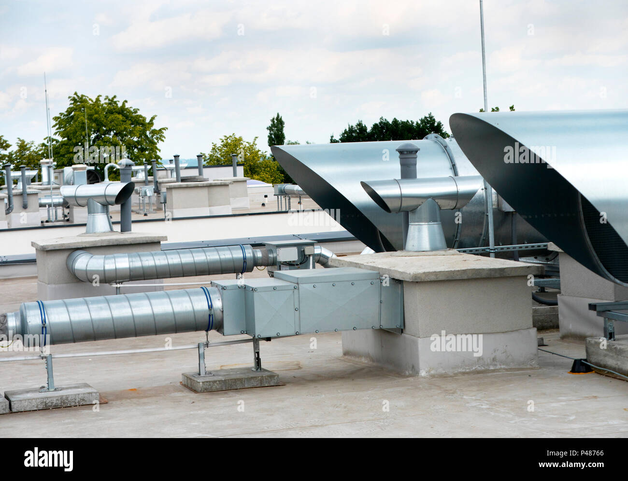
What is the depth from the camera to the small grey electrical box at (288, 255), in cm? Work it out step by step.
Edge pixels: (277, 254), (298, 254)
Actual size across the view ≈ 35.2 cm
Size in pixels = 298 - 277 = 21 px
Focal length ≈ 810 px
Distance = focal length * actual size / size in pixels = 810 * 35.2 / 21 = 1357.7 cm
